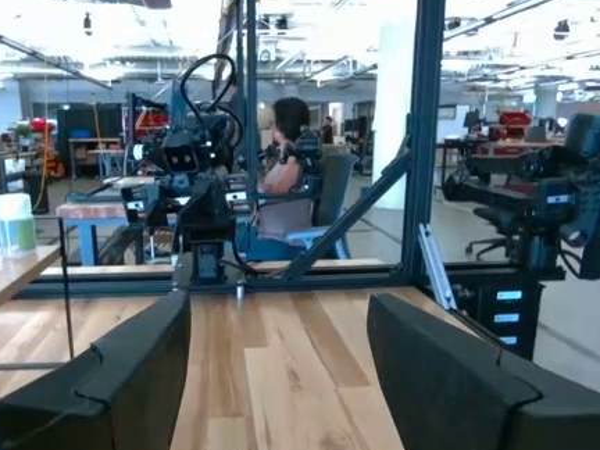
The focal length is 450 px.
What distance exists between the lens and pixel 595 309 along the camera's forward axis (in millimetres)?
3057

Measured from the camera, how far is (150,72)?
445.9cm

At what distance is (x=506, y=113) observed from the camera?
4877 millimetres

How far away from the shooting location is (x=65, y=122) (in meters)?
4.384

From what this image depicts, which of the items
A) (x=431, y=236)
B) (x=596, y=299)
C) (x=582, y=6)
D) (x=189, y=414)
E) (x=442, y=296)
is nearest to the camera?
(x=189, y=414)

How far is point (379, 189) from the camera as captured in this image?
79.1 centimetres

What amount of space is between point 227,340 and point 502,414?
556 mm

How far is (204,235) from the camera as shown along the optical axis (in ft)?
2.480

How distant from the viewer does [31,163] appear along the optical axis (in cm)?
451.2

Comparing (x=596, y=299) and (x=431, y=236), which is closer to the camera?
(x=431, y=236)

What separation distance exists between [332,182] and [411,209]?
124.6 cm

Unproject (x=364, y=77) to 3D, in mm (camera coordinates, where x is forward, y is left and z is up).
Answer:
(4735, -643, 1510)

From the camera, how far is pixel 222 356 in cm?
55.1

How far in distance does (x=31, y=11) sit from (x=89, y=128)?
119.2 centimetres

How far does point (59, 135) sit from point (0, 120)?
25.70 inches

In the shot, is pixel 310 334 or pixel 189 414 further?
pixel 310 334

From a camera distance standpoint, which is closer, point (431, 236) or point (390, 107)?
point (431, 236)

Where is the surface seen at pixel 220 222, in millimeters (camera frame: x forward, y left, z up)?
(751, 136, 3)

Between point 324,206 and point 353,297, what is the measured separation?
51.22 inches

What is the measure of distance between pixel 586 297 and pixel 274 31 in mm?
3481

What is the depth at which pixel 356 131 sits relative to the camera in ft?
15.964

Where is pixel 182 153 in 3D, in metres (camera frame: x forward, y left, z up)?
(0.650, 0.173, 0.105)

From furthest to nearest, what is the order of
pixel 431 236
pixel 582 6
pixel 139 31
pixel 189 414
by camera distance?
pixel 582 6 > pixel 139 31 > pixel 431 236 > pixel 189 414
